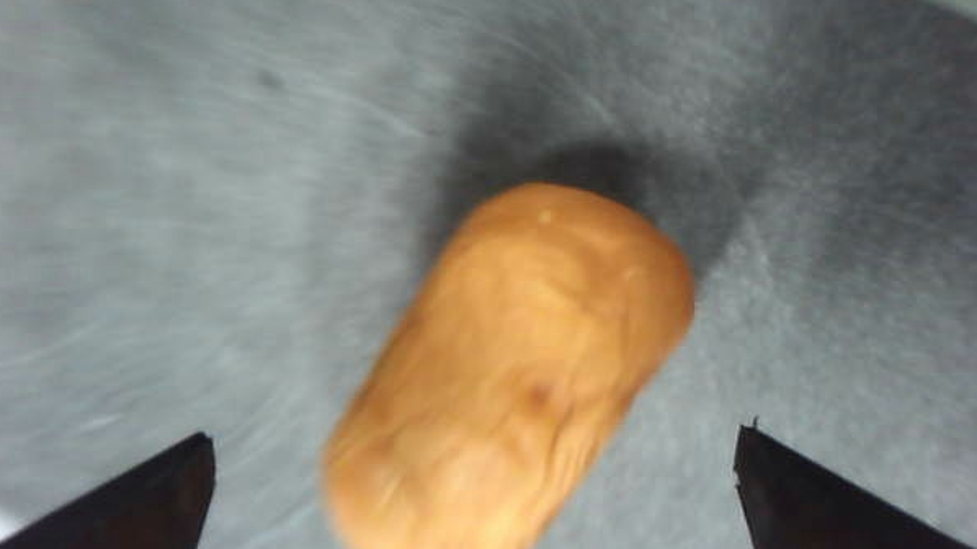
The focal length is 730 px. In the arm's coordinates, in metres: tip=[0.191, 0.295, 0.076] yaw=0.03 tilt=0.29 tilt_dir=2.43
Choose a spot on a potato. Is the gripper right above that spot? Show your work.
Potato: at (554, 301)
Spot straight below the gripper: (478, 455)
Offset right in the image ~ 0.011 m
Offset up in the image ~ 0.026 m
Image right, in the arm's axes = (cos(yaw), sin(yaw)) = (cos(0.03), sin(0.03)) = (1.000, 0.030)
Image up, in the arm's axes = (-sin(yaw), cos(yaw)) = (-0.030, 1.000)
Move = offset right * image right + offset up * image up = 0.011 * (1.000, 0.030) + 0.026 * (-0.030, 1.000) = (0.010, 0.026) m
Target = tip + move = (0.191, 0.295) + (0.010, 0.026) = (0.201, 0.321) m
Distance to move = sqrt(0.010**2 + 0.026**2) = 0.028 m
Lined up (within 0.02 m)? 0.028 >= 0.02, so no
